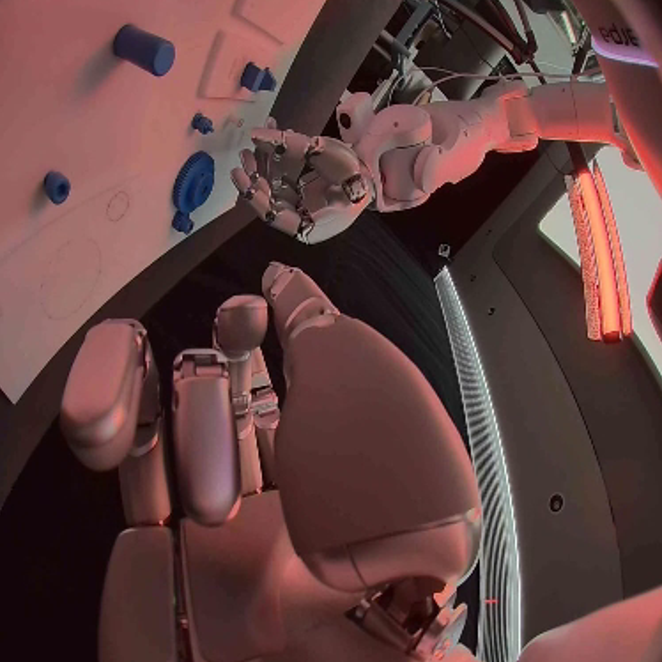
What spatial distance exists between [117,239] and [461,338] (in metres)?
2.481

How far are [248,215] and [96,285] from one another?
0.401 meters

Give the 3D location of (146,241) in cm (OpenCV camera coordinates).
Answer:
(-19.8, -8.3, 20.4)

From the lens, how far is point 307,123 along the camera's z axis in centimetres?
48.3

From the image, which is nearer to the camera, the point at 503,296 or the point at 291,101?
the point at 291,101

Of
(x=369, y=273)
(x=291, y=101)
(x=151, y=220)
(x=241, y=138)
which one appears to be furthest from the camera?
(x=369, y=273)

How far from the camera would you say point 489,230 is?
8.297 ft

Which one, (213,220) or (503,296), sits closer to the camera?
(213,220)

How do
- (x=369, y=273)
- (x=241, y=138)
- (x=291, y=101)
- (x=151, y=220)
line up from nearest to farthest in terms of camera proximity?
(x=151, y=220)
(x=241, y=138)
(x=291, y=101)
(x=369, y=273)

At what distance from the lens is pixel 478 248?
2.562m

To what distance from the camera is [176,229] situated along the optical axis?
0.784 feet

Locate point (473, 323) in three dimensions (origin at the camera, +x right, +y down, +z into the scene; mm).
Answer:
(1404, -77, 2144)

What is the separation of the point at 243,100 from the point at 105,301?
235mm

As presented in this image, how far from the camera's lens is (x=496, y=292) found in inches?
80.96

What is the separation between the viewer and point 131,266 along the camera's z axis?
198mm

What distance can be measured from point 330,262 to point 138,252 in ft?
4.375

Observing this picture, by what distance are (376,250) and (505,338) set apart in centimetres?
128.1

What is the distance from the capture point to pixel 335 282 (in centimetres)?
142.3

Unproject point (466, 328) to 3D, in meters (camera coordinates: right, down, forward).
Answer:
(1.344, -0.034, 2.181)

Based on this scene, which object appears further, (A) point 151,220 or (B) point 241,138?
(B) point 241,138

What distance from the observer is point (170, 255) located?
28.4cm

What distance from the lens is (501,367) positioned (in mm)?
1663

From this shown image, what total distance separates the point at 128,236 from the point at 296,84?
0.320 m
